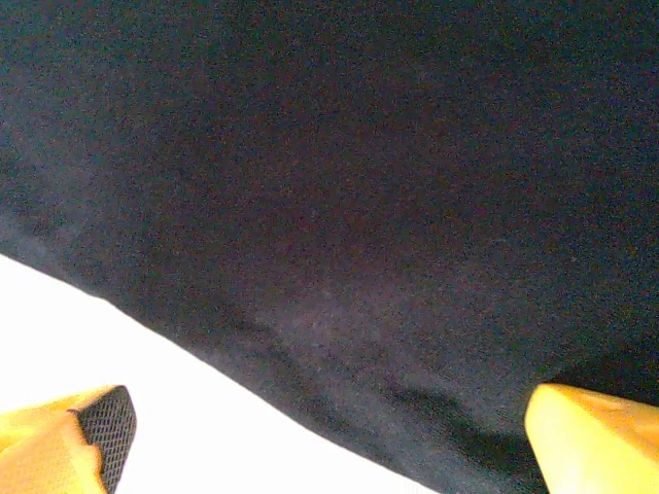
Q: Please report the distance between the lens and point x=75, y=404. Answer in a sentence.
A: The camera depth at point x=75, y=404 is 7.9cm.
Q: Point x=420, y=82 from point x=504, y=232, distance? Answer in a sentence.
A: A straight line from point x=420, y=82 to point x=504, y=232 would be 3.2cm long.
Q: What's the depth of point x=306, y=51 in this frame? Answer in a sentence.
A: The depth of point x=306, y=51 is 7.7cm.
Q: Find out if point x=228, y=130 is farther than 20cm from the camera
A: no
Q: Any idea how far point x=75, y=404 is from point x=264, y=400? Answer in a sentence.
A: As the crow flies, point x=75, y=404 to point x=264, y=400 is 5.1cm.
